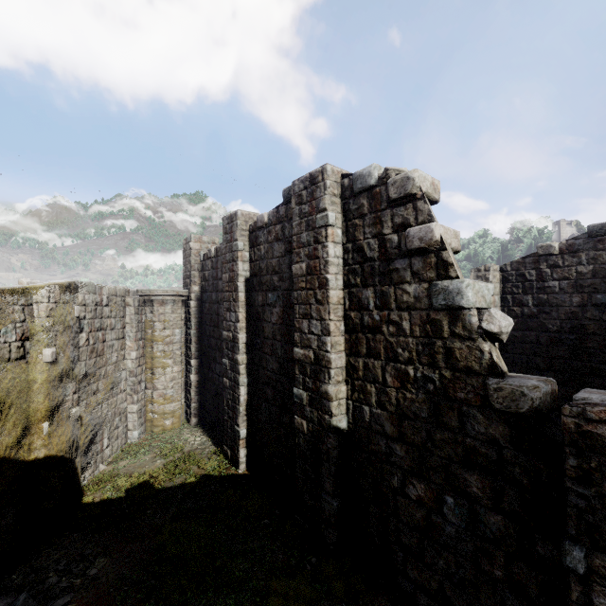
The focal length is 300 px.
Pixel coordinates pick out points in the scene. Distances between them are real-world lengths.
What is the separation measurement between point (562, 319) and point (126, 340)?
1656 centimetres

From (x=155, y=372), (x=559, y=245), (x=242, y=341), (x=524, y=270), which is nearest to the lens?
(x=242, y=341)

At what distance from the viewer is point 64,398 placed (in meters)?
8.04

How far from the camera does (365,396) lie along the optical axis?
6090mm

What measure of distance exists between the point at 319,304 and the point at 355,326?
906 millimetres

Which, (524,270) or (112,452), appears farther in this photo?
(524,270)

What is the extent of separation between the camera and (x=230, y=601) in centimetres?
544

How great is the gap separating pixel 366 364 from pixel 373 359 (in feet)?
0.67

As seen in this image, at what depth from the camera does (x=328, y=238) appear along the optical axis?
20.9ft

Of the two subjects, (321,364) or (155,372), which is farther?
(155,372)

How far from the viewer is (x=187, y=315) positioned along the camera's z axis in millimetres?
14180

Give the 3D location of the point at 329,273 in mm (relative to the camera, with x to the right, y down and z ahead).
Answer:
(547, -626, 6359)

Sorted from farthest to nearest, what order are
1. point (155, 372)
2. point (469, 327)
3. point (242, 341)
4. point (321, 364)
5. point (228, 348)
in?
point (155, 372), point (228, 348), point (242, 341), point (321, 364), point (469, 327)

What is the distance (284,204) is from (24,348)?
282 inches

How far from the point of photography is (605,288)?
10070 mm

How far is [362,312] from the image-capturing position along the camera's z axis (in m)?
6.15

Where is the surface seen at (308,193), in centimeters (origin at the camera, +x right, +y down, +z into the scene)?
(12, -249, 689)

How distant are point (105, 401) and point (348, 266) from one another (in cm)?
990

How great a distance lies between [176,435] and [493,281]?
47.4 ft

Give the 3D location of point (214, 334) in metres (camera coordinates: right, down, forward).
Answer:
(-3.64, 1.30, 12.45)

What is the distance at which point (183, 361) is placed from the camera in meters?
14.1

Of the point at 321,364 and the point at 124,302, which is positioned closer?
the point at 321,364

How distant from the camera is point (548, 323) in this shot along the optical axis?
36.9 ft
